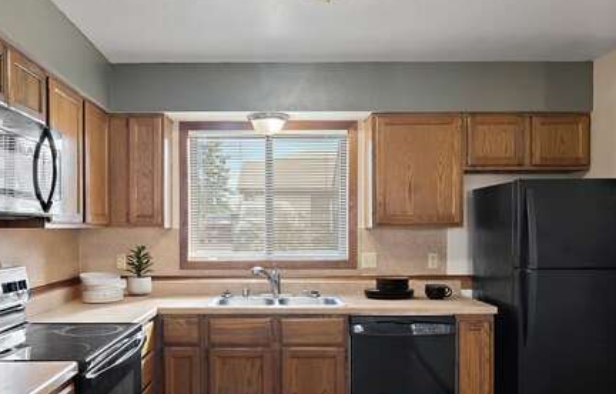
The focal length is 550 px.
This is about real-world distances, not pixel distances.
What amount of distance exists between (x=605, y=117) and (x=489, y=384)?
1.79m

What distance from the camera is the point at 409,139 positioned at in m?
3.60

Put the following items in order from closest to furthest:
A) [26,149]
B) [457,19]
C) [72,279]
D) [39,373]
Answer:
1. [39,373]
2. [26,149]
3. [457,19]
4. [72,279]

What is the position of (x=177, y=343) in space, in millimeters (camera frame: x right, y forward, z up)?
(-770, 3137, -862)

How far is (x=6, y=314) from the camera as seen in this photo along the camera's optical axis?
2361mm

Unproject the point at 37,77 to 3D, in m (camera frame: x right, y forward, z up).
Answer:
(-1.23, 2.42, 0.54)

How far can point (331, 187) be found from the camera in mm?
3955

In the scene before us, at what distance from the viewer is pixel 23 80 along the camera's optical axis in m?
2.26

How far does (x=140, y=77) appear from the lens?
350 centimetres

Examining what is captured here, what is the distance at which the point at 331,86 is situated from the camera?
3.57m

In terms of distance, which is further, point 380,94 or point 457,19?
point 380,94

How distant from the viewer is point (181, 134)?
3873mm

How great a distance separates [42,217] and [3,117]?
1.78 ft

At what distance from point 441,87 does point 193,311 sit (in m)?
2.10

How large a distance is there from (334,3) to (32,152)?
154 centimetres

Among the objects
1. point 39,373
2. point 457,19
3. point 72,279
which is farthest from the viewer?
point 72,279

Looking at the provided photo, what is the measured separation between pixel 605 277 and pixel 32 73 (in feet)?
9.89

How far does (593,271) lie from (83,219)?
2777mm

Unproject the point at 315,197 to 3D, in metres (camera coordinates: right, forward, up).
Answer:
(0.05, 3.95, -0.01)

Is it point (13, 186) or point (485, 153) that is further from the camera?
point (485, 153)

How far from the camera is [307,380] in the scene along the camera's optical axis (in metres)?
3.16

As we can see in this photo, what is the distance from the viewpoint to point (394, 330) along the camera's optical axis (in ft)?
10.4

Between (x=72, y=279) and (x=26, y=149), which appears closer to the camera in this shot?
(x=26, y=149)
